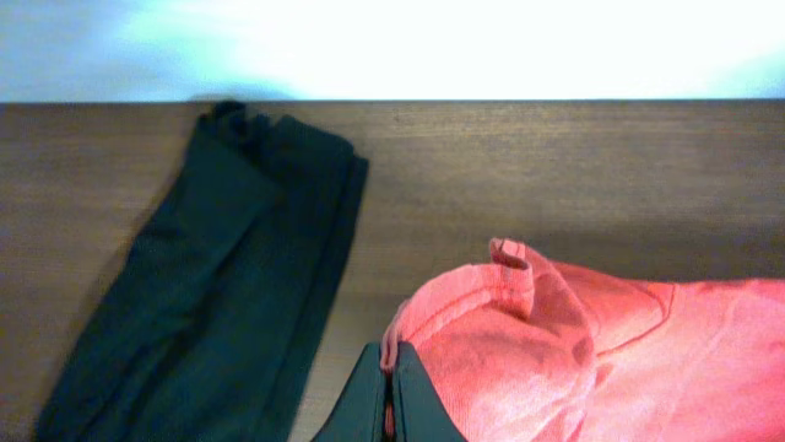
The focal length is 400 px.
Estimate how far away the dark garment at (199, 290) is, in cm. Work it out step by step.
Physical span ~ 14.8 cm
Opposite edges: (125, 265), (322, 331)
Apparent span = sqrt((322 - 125)**2 + (331 - 265)**2) = 208 px
Depth = focal length * physical span / apparent span = 400 * 14.8 / 208 = 28.5 cm
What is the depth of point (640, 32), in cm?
23.0
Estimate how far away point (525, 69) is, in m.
0.271
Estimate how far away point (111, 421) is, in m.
0.269
